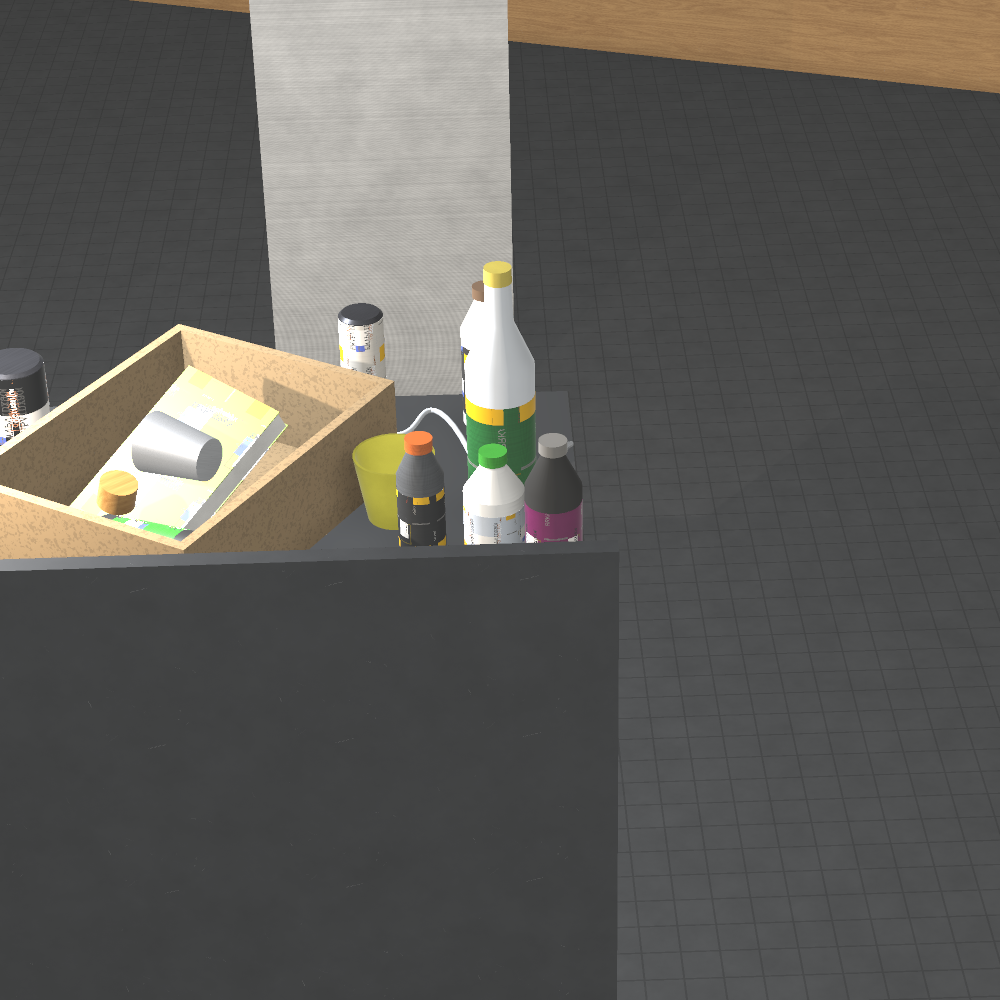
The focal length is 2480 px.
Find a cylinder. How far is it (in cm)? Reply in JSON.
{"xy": [117, 492], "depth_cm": 262.8}
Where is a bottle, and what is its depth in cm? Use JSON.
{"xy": [420, 494], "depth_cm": 263.6}
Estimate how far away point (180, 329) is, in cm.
290.9
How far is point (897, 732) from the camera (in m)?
3.589
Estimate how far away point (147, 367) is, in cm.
286.6
